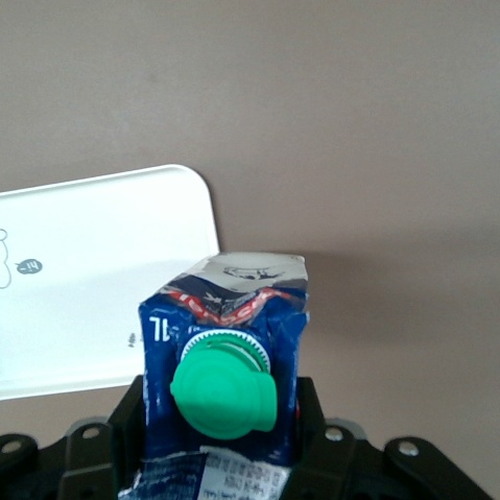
### Please give distance of the green cap at (224,395) from the carton at (227,365). Tell me briefly.
Just about 0.009 meters.

### Would a ruler show the green cap at (224,395) as wider than 0.013 meters?
yep

